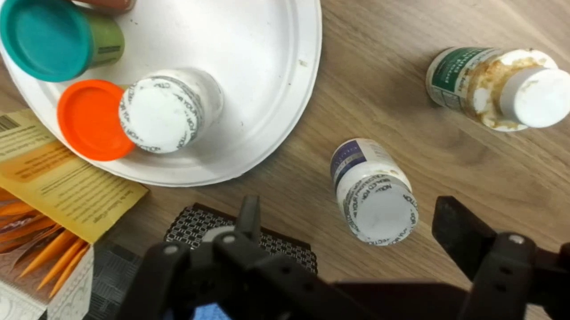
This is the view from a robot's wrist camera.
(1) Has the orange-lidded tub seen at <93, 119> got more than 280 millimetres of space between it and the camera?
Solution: No.
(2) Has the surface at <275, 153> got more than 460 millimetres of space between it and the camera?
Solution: No.
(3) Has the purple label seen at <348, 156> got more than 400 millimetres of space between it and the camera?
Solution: No.
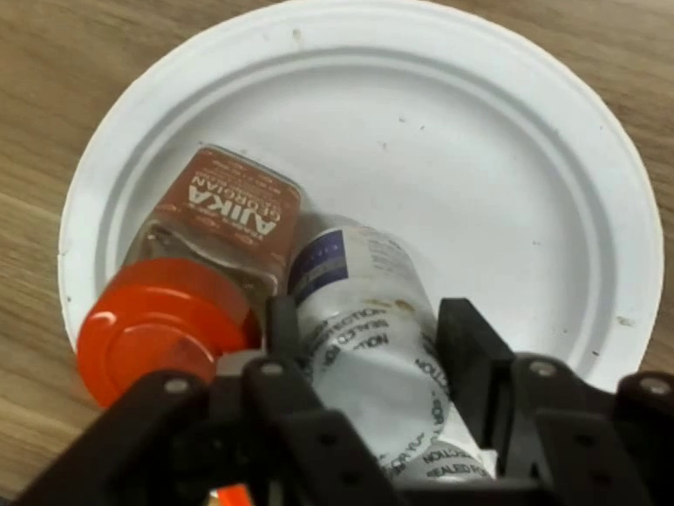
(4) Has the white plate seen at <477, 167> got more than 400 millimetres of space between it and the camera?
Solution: No.
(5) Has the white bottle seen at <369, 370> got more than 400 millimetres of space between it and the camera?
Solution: No.
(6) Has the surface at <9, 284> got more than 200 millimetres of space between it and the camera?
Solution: Yes.
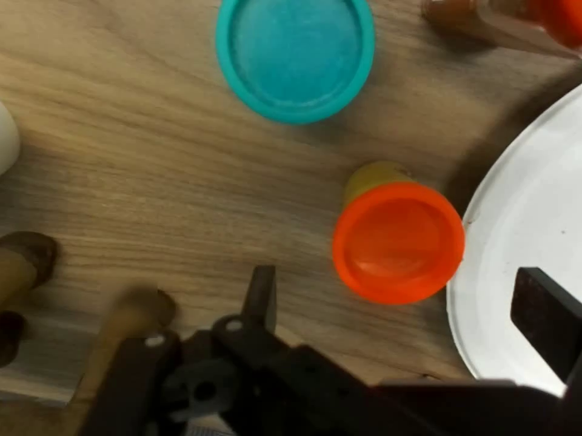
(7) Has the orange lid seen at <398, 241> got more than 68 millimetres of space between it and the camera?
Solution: Yes.
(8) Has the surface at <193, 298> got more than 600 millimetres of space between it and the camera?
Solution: No.
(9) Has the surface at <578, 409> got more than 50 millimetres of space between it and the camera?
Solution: Yes.
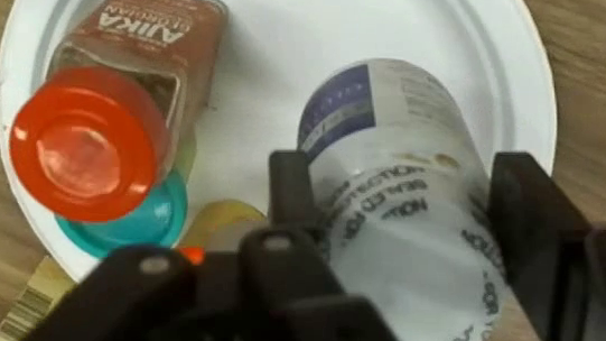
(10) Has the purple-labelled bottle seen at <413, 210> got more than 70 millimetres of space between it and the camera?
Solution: Yes.
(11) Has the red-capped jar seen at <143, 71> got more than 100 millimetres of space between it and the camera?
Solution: Yes.
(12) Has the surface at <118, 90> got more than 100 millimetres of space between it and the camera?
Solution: Yes.
